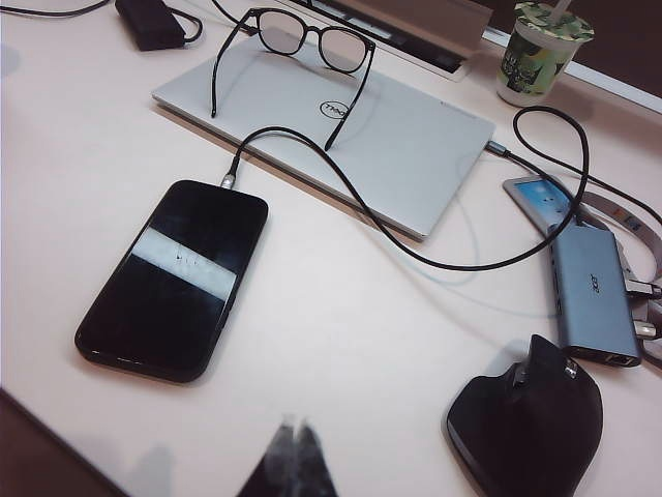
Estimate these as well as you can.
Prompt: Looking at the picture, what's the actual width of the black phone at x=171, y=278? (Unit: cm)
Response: Maybe 8.4 centimeters.

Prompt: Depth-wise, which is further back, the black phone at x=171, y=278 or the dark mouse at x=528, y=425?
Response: That would be the black phone.

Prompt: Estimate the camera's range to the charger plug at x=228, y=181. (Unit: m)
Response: The depth is 0.396 meters.

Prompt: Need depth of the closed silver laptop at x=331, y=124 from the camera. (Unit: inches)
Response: About 18.5 inches.

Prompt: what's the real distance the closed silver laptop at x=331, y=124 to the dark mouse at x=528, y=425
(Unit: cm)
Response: It comes to 32.2 centimeters.

